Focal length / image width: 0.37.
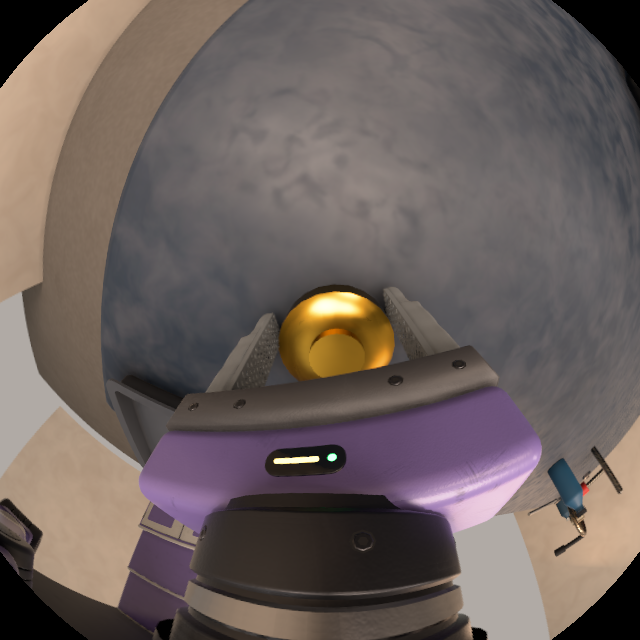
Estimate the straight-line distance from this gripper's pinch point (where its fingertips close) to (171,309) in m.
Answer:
0.15

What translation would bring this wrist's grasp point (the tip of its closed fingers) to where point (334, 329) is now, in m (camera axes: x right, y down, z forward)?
(0.002, 0.011, -0.020)

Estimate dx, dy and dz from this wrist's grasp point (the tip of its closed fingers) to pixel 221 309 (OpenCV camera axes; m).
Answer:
(-0.093, -0.005, 0.007)

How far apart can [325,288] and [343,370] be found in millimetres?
62

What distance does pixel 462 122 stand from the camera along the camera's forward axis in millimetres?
118

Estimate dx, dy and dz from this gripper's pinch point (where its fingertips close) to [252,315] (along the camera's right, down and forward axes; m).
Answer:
(-0.065, 0.001, 0.008)

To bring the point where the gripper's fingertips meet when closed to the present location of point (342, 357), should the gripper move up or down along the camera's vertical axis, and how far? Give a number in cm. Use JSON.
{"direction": "down", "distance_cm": 3.1}

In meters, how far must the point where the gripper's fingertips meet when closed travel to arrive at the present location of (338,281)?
0.03

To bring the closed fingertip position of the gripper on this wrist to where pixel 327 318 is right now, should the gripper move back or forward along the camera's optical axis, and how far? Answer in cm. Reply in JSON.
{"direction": "back", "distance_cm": 2.2}

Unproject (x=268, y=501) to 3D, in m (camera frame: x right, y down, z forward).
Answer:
(-0.010, 0.034, 0.035)

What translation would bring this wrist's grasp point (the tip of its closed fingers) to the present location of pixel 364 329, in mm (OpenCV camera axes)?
(23, 11, -20)

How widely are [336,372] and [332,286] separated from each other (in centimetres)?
6.4

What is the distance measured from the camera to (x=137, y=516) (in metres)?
1.65

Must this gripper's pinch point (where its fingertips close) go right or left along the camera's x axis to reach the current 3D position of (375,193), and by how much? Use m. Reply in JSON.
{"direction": "right", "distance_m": 0.031}

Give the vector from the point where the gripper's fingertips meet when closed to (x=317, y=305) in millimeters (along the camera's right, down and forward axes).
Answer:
(-10, -6, -23)

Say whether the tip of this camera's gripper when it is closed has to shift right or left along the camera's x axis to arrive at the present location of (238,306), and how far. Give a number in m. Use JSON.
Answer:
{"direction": "left", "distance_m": 0.076}

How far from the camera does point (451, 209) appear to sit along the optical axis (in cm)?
15.1

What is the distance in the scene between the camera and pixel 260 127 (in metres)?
0.13

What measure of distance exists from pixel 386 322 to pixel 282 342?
7.8 centimetres

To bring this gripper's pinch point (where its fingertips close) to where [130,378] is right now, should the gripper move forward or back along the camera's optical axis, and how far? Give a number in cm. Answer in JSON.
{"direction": "forward", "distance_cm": 3.9}
